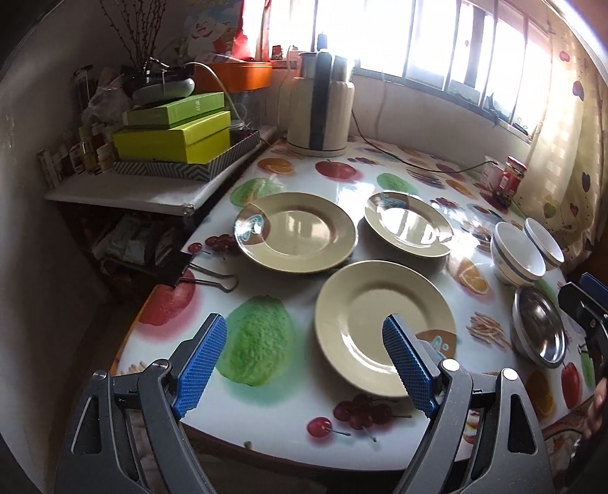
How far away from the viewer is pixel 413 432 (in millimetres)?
136

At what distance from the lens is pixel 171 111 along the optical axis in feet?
1.02

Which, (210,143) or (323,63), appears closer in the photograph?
(323,63)

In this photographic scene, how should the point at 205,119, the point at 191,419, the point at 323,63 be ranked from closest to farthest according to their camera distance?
the point at 191,419 → the point at 323,63 → the point at 205,119

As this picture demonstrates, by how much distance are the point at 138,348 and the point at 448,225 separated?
43.1 cm

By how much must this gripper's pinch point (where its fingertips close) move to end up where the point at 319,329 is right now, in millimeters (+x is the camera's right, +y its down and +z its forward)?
(15, 29, 62)

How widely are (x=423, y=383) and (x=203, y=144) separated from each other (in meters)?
0.47

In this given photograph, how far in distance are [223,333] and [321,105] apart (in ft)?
1.45

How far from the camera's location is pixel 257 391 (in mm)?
162

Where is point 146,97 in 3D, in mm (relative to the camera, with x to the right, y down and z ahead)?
(-300, -304, 295)

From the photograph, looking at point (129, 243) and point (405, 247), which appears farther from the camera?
point (129, 243)

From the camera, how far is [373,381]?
0.536 ft

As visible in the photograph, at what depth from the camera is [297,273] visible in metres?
0.23

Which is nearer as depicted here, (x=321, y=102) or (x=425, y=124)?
(x=321, y=102)

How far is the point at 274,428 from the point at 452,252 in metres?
0.32

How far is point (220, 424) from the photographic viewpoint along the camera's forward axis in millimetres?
138

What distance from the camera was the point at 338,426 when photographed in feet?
0.47

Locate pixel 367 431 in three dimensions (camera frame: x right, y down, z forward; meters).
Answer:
(0.052, 0.140, 0.140)

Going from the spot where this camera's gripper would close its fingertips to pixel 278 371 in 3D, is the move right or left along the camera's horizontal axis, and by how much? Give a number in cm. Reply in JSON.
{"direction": "left", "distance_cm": 2.0}

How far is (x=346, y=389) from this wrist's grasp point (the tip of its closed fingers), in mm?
92

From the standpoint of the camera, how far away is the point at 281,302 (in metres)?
0.23

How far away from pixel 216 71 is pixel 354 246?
520 millimetres

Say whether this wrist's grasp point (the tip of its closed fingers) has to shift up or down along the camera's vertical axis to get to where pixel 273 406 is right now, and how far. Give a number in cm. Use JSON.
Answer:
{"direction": "down", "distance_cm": 8.4}

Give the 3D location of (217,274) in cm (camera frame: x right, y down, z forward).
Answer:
(-9.2, 2.2, 24.2)

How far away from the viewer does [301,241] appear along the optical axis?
277 mm

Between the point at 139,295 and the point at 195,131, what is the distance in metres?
0.74

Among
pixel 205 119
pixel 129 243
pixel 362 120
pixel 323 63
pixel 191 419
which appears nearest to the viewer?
pixel 191 419
